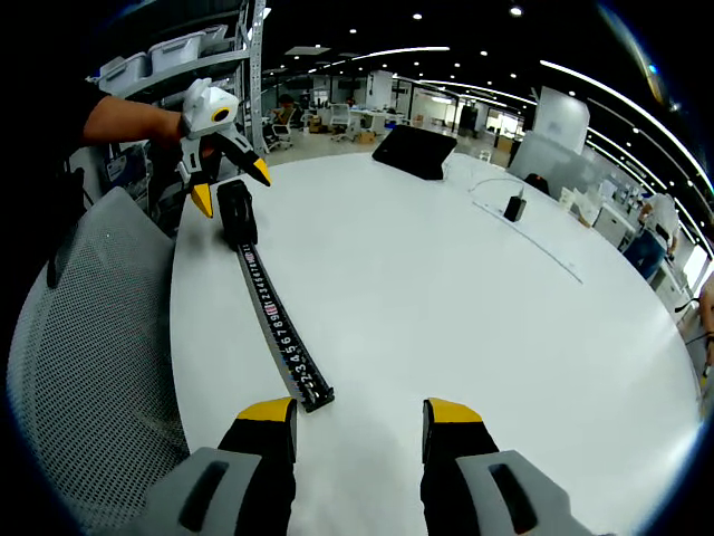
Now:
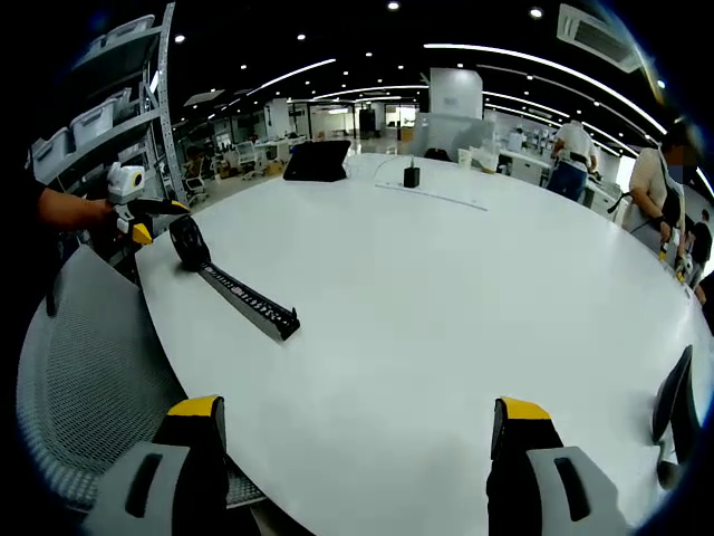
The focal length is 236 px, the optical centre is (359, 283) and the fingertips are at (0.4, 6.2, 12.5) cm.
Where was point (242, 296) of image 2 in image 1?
[270, 316]
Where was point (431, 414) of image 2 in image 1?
out of view
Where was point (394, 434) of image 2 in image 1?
out of view
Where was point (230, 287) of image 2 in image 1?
[261, 293]
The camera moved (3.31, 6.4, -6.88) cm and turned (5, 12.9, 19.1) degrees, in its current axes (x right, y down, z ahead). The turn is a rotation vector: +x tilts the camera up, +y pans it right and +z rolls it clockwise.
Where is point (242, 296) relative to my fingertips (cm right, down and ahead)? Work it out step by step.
In image 1: (270, 316)
Lens distortion: small
With the camera's turn undone = (270, 316) rotated by (-5, -12.9, -19.1) degrees = (223, 383)
Parallax in y = 383 - 296 = 87 px
Pixels from centre = 383 - 283 = 100 px
Depth = (focal length * move down - pixels from centre * move ahead) / parallax = (236 * 6.4 - 100 * (-6.88)) / 87 = (1510.4 - (-688)) / 87 = 2198.4 / 87 = 25.3 cm
Right of the camera: about -13.7 cm
Down from the camera: about 1.5 cm
From the fingertips = (right, down, depth) - fingertips = (-13.7, 1.5, 25.3) - (0.4, 6.2, 12.5) = (-14.1, -4.7, 12.8) cm
Would the fingertips close on that exact spot? no
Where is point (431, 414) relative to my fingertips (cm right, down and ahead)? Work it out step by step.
In image 1: out of view, so can't triangulate
Depth: about 15.1 cm
Right of the camera: about 5.4 cm
Down from the camera: about 9.8 cm
From the fingertips = (right, down, depth) - fingertips = (5.4, 9.8, 15.1) - (0.4, 6.2, 12.5) = (5.0, 3.6, 2.6) cm
Would the fingertips close on that exact spot? no
